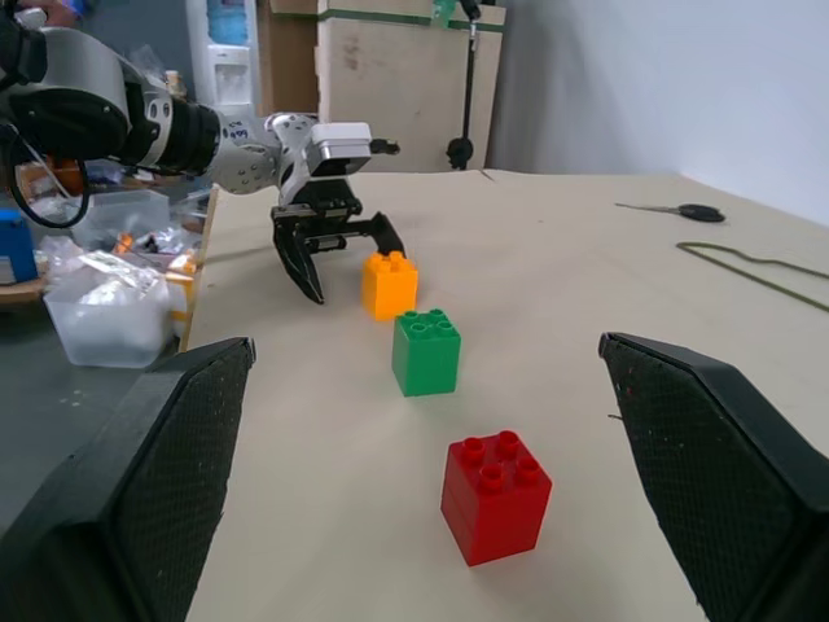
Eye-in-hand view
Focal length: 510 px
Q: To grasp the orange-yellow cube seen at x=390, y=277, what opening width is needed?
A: approx. 0.039 metres
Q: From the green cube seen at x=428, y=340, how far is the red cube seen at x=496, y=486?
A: approx. 0.108 metres
